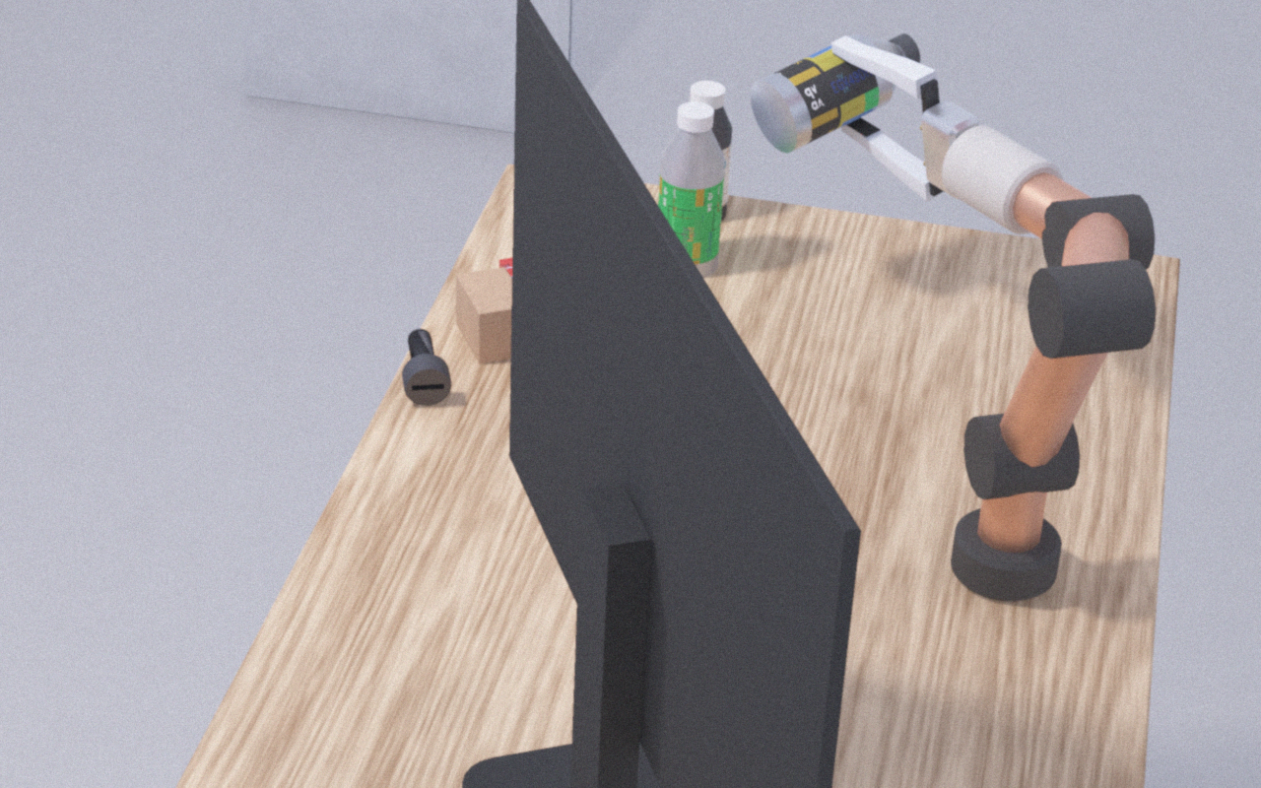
distance camera to the surface at column 732, row 425:
1.27 m
the bottle seen at column 694, row 185 distance from the surface at column 732, row 425:
0.91 m
depth of the box seen at column 486, row 312:
2.06 m
